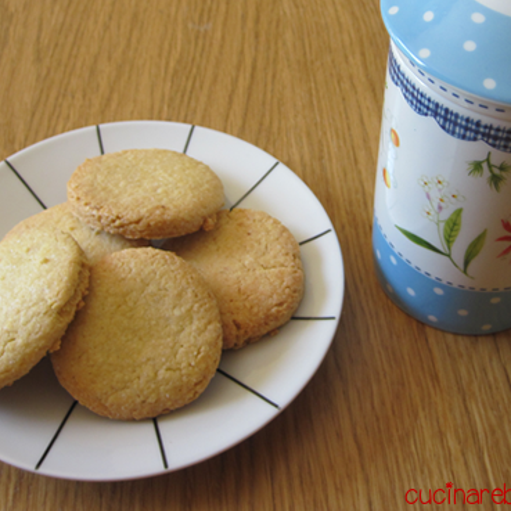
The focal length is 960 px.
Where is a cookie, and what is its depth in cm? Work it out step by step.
Location: (141, 337)
Edge pixels: (97, 413), (184, 262)
Apparent span = sqrt((184 - 97)**2 + (413 - 262)**2) = 174 px
True span ~ 6.3 cm
Depth = focal length * true span / apparent span = 960 * 6.3 / 174 = 34.8 cm
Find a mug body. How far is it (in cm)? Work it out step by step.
Location: (478, 200)
Edge pixels: (450, 330), (497, 103)
Apparent span = sqrt((497 - 450)**2 + (330 - 103)**2) = 232 px
True span ~ 8.0 cm
Depth = focal length * true span / apparent span = 960 * 8.0 / 232 = 33.1 cm
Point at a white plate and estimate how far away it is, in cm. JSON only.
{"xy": [40, 400], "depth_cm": 34.7}
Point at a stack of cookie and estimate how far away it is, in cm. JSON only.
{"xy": [121, 288], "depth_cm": 35.1}
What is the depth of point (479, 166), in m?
0.311
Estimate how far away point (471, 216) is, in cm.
32.8
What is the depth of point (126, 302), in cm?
34.9
